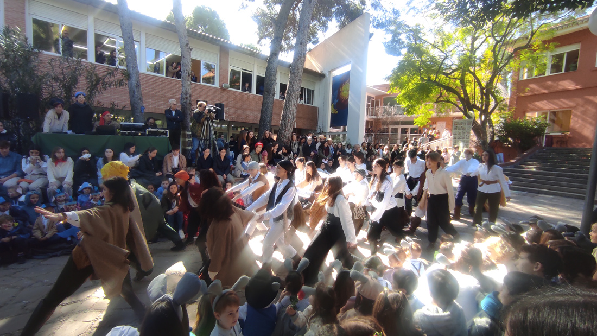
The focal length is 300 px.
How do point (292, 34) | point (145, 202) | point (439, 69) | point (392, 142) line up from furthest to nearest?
point (392, 142), point (292, 34), point (439, 69), point (145, 202)

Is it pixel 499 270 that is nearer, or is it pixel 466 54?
pixel 499 270

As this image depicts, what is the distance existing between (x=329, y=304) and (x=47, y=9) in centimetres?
1428

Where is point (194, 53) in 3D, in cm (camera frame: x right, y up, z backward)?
(-515, 565, -1484)

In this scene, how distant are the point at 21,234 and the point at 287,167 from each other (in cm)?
448

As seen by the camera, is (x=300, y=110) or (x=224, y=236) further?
(x=300, y=110)

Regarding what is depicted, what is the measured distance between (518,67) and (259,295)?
19119 millimetres

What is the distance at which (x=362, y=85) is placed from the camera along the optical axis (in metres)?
15.8

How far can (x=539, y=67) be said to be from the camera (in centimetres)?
1531

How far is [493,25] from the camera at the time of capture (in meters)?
13.4

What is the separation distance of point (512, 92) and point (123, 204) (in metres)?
23.5

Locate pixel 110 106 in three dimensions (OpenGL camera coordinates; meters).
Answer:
(-6.91, 2.28, -11.10)

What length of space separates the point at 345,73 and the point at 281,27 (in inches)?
213

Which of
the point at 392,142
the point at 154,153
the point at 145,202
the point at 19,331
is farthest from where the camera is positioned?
the point at 392,142

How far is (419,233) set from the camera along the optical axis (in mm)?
6227

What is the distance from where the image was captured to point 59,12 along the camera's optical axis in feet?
36.3

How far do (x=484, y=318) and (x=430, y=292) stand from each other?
0.39m

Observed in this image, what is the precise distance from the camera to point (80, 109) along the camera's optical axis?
296 inches

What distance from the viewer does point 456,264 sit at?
9.23 ft

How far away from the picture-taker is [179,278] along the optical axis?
13.6 ft

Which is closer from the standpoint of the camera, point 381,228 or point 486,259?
point 486,259

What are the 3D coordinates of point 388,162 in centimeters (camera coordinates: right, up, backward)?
(373, 25, -1244)

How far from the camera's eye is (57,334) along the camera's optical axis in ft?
9.39
